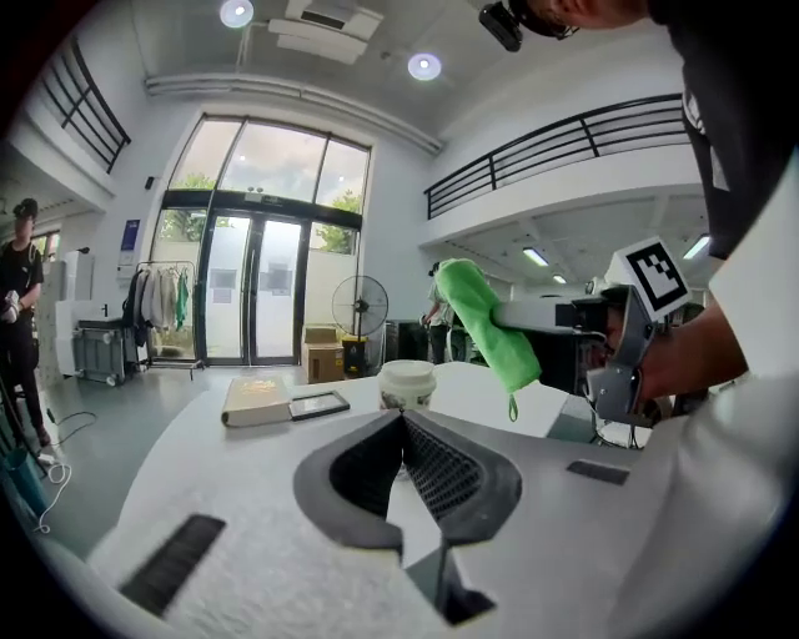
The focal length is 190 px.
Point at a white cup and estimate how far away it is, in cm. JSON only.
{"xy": [406, 382], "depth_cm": 24.1}
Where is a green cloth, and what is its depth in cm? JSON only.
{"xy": [462, 282], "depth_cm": 18.9}
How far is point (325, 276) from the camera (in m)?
3.034
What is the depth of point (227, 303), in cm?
222.0
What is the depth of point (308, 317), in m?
2.926
